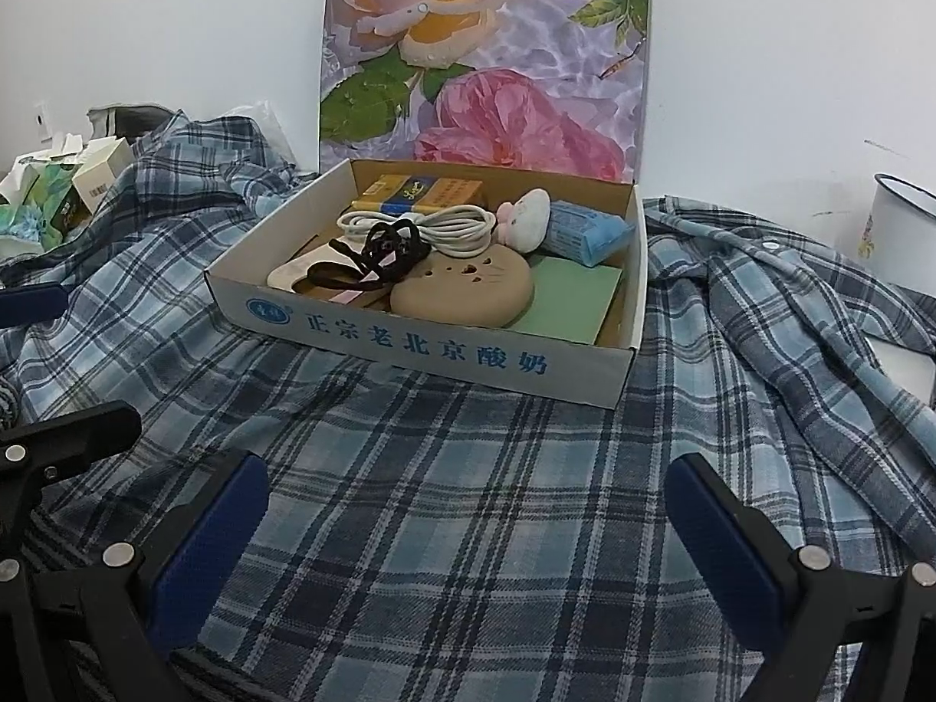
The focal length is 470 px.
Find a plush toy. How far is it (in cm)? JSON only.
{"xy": [522, 227], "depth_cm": 26.8}
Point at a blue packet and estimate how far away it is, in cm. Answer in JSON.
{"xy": [581, 234], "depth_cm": 26.7}
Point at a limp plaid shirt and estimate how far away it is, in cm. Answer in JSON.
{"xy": [462, 604], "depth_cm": 14.0}
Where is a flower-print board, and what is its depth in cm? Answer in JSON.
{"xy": [487, 19], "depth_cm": 32.2}
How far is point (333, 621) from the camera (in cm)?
13.3
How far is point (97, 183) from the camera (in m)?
0.38
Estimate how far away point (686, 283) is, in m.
0.28
